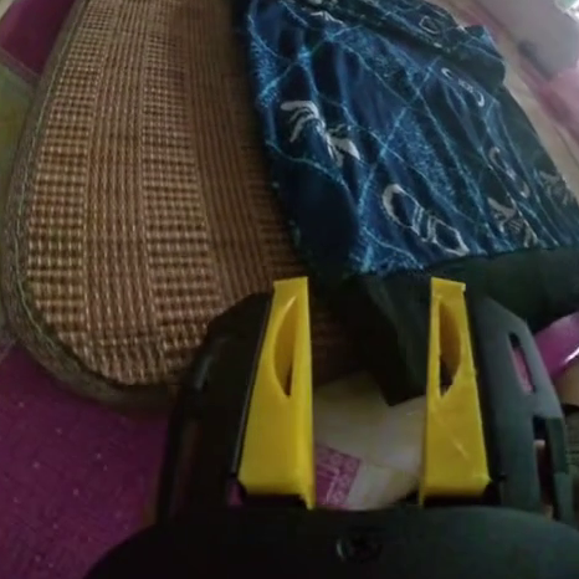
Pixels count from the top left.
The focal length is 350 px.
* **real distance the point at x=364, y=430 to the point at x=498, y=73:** 72cm
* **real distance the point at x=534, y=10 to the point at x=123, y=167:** 201cm
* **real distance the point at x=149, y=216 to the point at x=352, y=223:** 12cm
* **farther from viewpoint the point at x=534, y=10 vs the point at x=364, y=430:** the point at x=534, y=10
